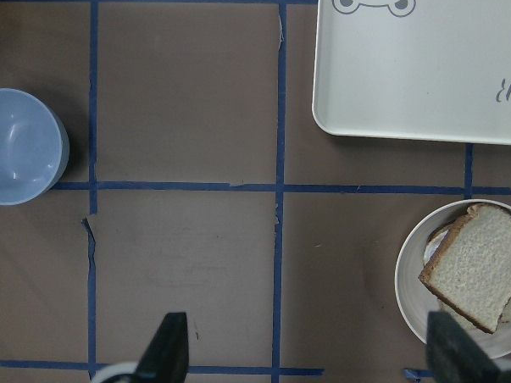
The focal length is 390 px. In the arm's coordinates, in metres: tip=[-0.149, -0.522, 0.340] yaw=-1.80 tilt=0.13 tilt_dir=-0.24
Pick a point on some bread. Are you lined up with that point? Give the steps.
Bread: pixel (475, 270)
Going straight down, the gripper lands at: (285, 230)
Offset right in the image ≈ 0.222 m
Offset up in the image ≈ -0.047 m
Image right, in the arm's axes = (cos(yaw), sin(yaw)) = (cos(-1.80), sin(-1.80)) = (-0.227, -0.974)
Image up, in the arm's axes = (-sin(yaw), cos(yaw)) = (0.974, -0.227)
Move = offset right × image right + offset up × image up = 0.222 × (-0.227, -0.974) + (-0.047) × (0.974, -0.227) = (-0.096, -0.206) m
Target = tip + move = (-0.149, -0.522) + (-0.096, -0.206) = (-0.245, -0.728) m
Length of the move = √((-0.096)² + (-0.206)²) = 0.227 m
Lined up (within 0.02 m)? 0.227 ≥ 0.02, so no
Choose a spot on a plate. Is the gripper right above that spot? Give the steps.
Plate: pixel (417, 302)
Going straight down, the gripper lands at: (285, 230)
Offset right in the image ≈ 0.165 m
Offset up in the image ≈ -0.093 m
Image right, in the arm's axes = (cos(yaw), sin(yaw)) = (cos(-1.80), sin(-1.80)) = (-0.227, -0.974)
Image up, in the arm's axes = (-sin(yaw), cos(yaw)) = (0.974, -0.227)
Move = offset right × image right + offset up × image up = 0.165 × (-0.227, -0.974) + (-0.093) × (0.974, -0.227) = (-0.128, -0.140) m
Target = tip + move = (-0.149, -0.522) + (-0.128, -0.140) = (-0.277, -0.662) m
Length of the move = √((-0.128)² + (-0.140)²) = 0.190 m
Lined up (within 0.02 m)? 0.190 ≥ 0.02, so no
